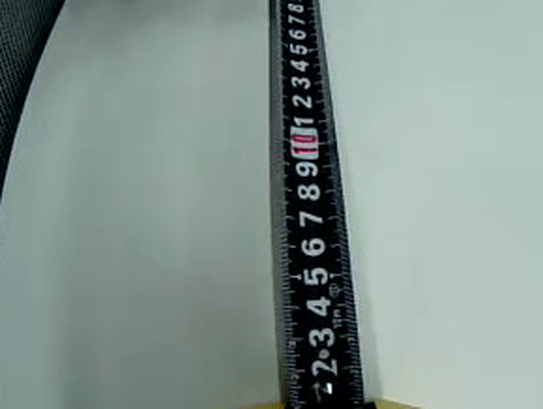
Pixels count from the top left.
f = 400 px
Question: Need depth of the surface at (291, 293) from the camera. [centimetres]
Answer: about 12.4 cm

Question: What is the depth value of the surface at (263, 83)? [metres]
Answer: about 0.173 m

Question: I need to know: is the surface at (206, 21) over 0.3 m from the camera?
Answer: no

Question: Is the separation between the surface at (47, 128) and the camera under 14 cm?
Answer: no

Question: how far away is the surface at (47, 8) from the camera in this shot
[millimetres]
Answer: about 246 mm

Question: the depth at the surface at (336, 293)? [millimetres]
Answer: about 125 mm

